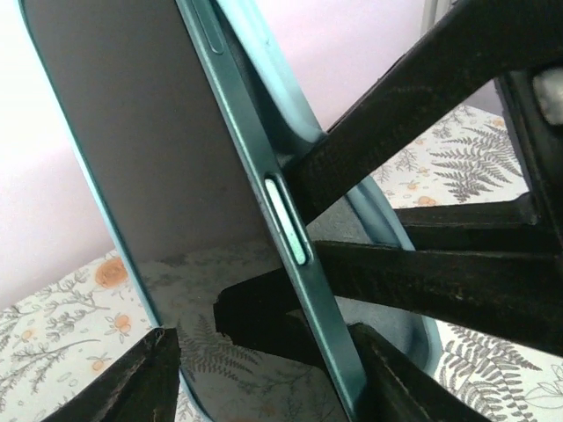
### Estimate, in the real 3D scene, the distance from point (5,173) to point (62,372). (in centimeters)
approximately 17.7 cm

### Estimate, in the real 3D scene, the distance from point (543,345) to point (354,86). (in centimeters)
approximately 51.2 cm

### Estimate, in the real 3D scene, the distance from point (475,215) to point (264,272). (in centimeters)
approximately 5.0 cm

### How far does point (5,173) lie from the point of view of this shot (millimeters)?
approximately 307 mm

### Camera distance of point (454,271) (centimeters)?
approximately 7.0 cm

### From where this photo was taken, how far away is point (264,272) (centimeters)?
approximately 8.7 cm

